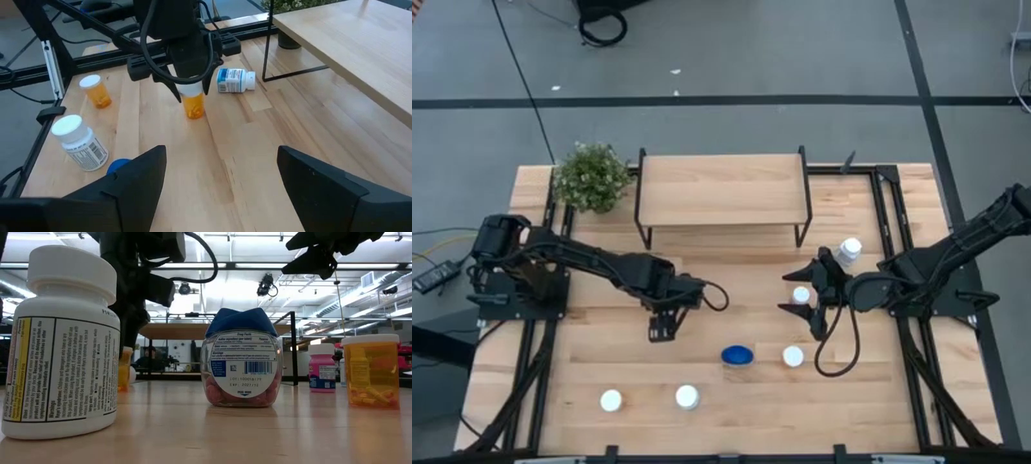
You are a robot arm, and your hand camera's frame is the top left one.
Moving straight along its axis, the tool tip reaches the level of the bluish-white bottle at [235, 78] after 349 millimetres.
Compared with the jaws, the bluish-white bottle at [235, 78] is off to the right.
